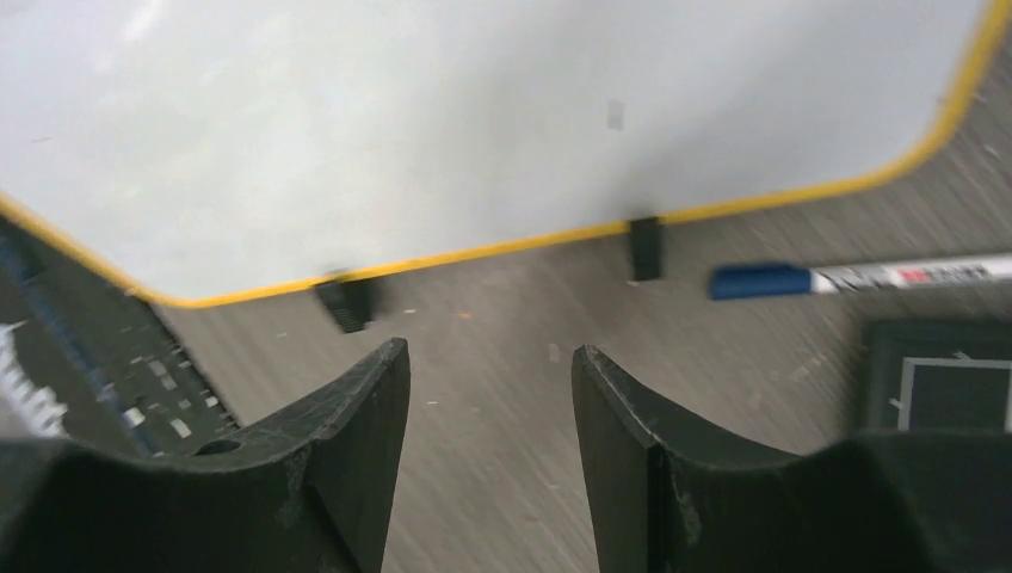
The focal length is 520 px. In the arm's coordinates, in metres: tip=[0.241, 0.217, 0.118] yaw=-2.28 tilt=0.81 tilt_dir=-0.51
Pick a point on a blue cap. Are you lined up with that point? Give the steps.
Blue cap: pixel (750, 281)
Going straight down, the gripper lands at: (535, 311)
Offset right in the picture: about 0.095 m
Offset up in the picture: about 0.017 m
Picture right, in the arm's axes = (cos(yaw), sin(yaw)) = (cos(-2.28), sin(-2.28)) = (-0.651, -0.759)
Picture up, in the arm's axes = (-sin(yaw), cos(yaw)) = (0.759, -0.651)
Move = offset right * picture right + offset up * picture up = 0.095 * (-0.651, -0.759) + 0.017 * (0.759, -0.651) = (-0.049, -0.083) m
New position = tip + move = (0.241, 0.217) + (-0.049, -0.083) = (0.192, 0.134) m
Length of the move = sqrt((-0.049)^2 + (-0.083)^2) = 0.096 m
Lined up (within 0.02 m)? 0.096 >= 0.02, so no
